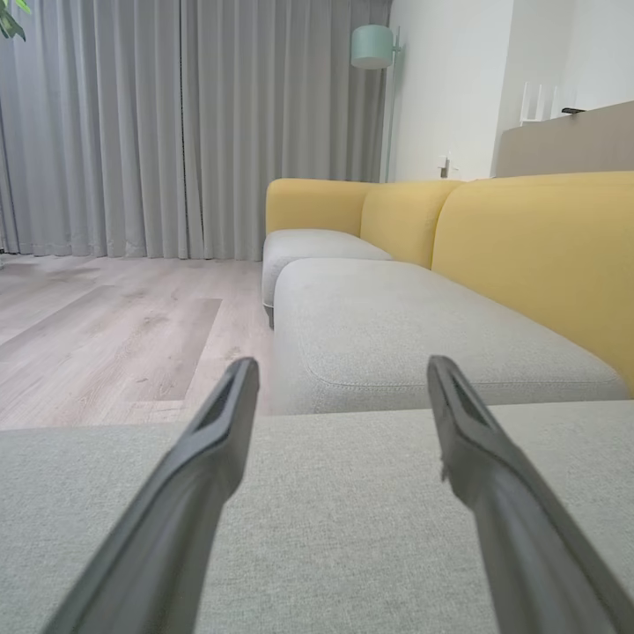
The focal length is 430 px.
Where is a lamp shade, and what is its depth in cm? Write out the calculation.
Pixel: (372, 38)
Opposite edges: (350, 47), (394, 47)
Apparent size = 394 - 350 = 44 px
True size ≈ 28.7 cm
Depth = focal length * true size / apparent size = 430 * 28.7 / 44 = 280.5 cm
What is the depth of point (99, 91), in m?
3.06
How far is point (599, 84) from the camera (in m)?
1.52
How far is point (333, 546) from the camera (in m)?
0.27
